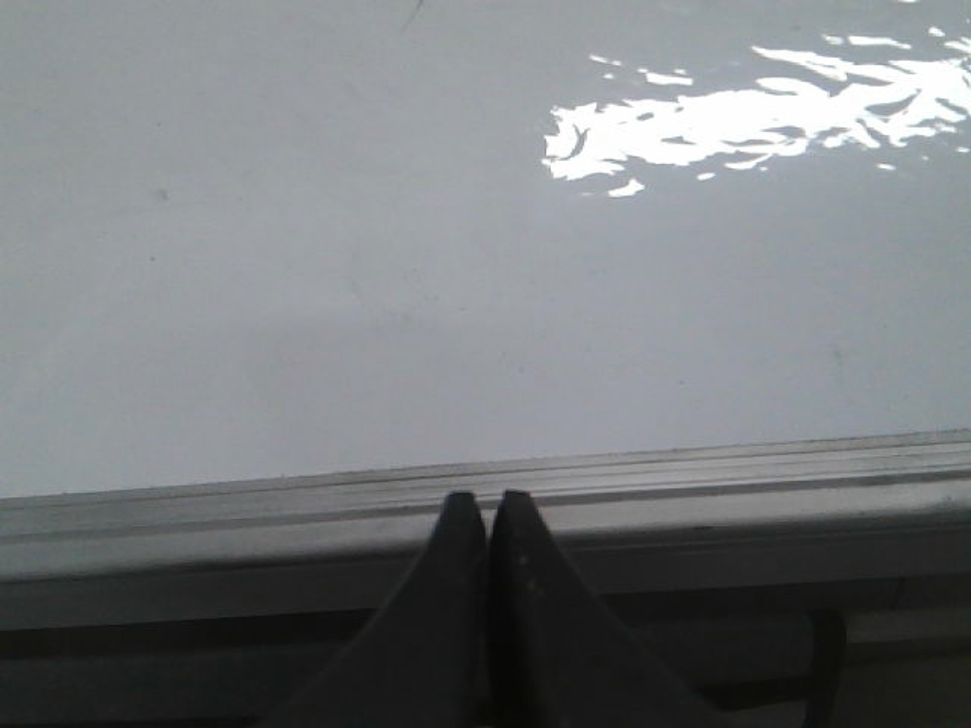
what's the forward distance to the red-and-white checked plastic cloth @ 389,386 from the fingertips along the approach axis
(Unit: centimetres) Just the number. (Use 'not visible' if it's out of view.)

not visible

Where in the image do you see the whiteboard, and how far from the camera (in centimetres)? (Use 'not visible' if it's out of view.)

380,243, 19.9 centimetres

